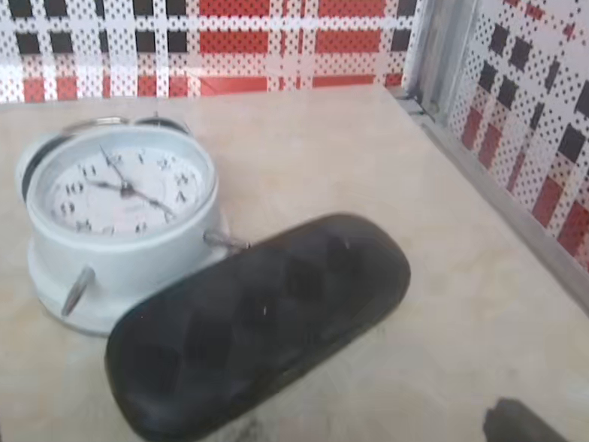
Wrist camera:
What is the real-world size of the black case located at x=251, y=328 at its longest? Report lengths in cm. 16 cm
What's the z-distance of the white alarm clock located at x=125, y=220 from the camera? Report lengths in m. 0.26 m
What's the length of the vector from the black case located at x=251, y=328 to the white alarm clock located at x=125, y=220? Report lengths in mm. 84 mm
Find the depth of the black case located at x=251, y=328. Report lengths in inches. 9 in
